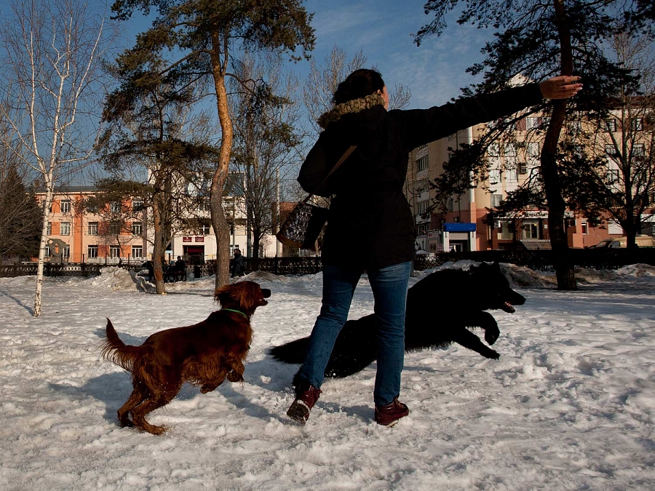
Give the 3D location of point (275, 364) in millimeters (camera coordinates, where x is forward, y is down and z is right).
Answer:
(4531, 1126, -494)

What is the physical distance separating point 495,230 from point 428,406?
49.2 m

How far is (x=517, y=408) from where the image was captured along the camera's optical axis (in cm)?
309

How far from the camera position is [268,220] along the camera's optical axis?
3244 centimetres

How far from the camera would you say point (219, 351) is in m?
3.17

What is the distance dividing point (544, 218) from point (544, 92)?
3948 cm

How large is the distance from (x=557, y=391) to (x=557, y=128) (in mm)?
11972

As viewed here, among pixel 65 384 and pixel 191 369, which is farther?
pixel 65 384

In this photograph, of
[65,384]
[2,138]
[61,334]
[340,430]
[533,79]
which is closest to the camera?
[340,430]

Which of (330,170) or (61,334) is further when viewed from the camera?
(61,334)

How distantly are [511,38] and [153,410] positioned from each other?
14219mm

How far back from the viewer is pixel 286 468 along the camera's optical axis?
2170 millimetres

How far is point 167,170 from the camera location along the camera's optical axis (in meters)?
15.2

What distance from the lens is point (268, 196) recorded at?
30.8m

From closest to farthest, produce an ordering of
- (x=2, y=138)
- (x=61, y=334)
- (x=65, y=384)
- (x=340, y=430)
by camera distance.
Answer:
(x=340, y=430) < (x=65, y=384) < (x=61, y=334) < (x=2, y=138)

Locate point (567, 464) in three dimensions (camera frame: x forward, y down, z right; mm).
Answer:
(2189, 1004, 1099)

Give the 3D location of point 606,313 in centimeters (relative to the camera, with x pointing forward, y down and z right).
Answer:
(717, 102, 419)

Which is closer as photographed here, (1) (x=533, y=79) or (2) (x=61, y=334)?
(2) (x=61, y=334)

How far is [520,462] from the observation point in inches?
87.1

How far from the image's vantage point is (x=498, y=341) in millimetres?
5164

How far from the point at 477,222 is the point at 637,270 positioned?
3134 cm

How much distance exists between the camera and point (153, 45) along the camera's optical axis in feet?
38.5

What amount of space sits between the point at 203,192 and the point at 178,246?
49.3 meters
